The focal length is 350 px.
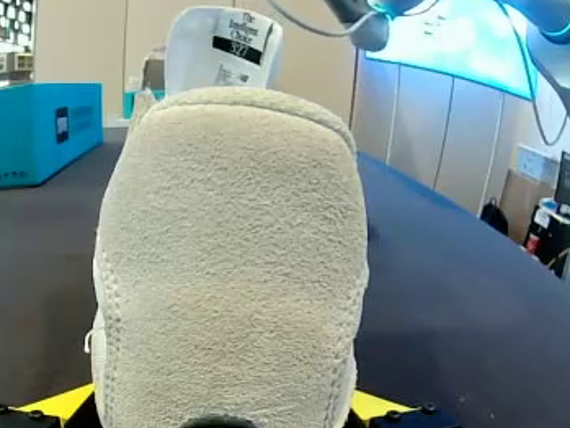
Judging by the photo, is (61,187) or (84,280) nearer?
(84,280)

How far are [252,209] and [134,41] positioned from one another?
8.560ft

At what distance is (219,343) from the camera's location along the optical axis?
6.1cm

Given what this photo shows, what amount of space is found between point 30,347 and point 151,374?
134mm

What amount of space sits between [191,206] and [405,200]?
493mm

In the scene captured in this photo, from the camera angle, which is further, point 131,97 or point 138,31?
point 138,31

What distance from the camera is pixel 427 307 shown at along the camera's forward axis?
0.232 metres

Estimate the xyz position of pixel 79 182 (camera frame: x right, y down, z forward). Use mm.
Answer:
(-272, -50, 405)

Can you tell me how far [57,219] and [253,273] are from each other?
12.21 inches

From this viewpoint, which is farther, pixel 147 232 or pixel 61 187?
pixel 61 187

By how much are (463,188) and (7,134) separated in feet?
9.100

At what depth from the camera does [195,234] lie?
6.2 cm

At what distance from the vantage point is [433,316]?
8.80 inches

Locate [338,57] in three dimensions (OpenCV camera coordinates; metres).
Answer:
(0.391, -1.033, 2.120)

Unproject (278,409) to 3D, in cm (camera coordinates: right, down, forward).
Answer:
(0.0, 3.9, 6.2)

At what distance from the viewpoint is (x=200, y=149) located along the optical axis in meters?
0.062

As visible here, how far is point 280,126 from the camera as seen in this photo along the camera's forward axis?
6.5 cm

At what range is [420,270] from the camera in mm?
290

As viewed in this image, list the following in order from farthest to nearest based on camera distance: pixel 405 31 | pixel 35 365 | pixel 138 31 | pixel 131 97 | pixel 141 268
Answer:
pixel 138 31, pixel 405 31, pixel 131 97, pixel 35 365, pixel 141 268

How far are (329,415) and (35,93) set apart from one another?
471 mm

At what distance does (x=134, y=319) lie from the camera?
6.0 cm

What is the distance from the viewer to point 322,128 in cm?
6.8

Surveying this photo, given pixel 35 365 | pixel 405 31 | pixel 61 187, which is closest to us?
pixel 35 365
